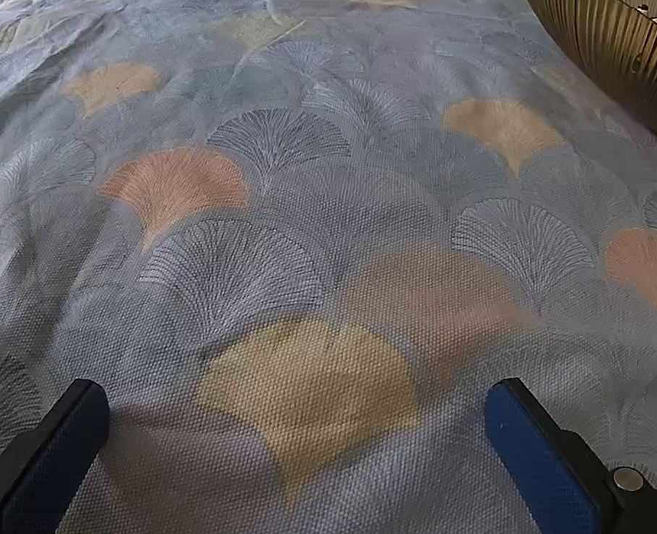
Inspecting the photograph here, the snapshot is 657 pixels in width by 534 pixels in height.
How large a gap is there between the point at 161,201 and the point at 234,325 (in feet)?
0.190

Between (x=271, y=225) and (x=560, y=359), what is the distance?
0.338 ft

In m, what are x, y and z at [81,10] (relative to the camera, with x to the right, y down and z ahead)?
(-0.175, -0.186, 0.246)

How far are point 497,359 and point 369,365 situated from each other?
0.039 meters

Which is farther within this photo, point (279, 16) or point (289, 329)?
point (279, 16)

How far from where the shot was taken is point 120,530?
0.291 ft

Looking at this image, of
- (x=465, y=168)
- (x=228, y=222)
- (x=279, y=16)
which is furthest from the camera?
(x=279, y=16)

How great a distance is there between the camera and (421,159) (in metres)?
0.170

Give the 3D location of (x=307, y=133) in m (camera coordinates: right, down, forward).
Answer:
(-0.008, -0.054, 0.175)

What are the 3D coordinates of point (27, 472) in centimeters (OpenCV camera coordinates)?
(-5.6, 3.9, 6.3)

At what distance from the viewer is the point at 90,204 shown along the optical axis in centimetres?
14.8

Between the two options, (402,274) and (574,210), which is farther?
(574,210)

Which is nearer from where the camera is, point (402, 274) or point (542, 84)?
point (402, 274)

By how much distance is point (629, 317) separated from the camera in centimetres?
13.3

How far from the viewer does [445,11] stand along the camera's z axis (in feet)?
0.856

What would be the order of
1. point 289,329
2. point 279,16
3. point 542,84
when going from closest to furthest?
1. point 289,329
2. point 542,84
3. point 279,16

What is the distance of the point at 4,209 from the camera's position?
0.470ft

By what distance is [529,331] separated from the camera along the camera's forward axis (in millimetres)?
129

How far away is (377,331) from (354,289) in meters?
0.015

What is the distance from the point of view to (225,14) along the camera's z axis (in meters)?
0.240

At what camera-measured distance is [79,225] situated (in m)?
0.141

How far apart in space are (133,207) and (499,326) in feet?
0.427

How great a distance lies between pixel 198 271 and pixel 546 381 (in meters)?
0.112
